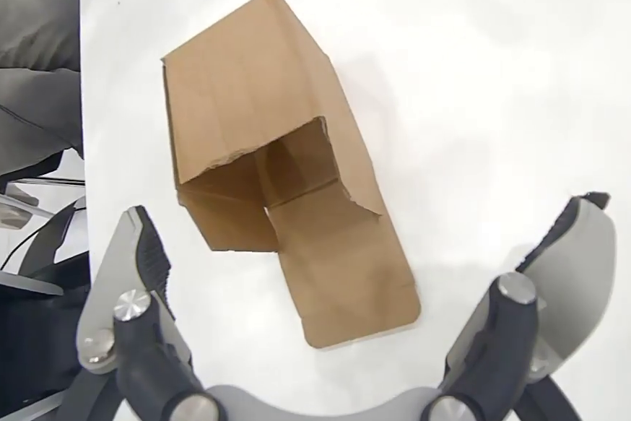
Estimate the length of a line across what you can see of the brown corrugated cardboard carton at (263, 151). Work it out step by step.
Actual size: about 20.1 cm
Opposite edges: (213, 25), (340, 342)
Size in pixels = sqrt((340 - 213)^2 + (342 - 25)^2) = 341 px
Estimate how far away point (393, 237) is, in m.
0.21
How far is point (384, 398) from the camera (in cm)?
20.1
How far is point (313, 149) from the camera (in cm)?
24.1
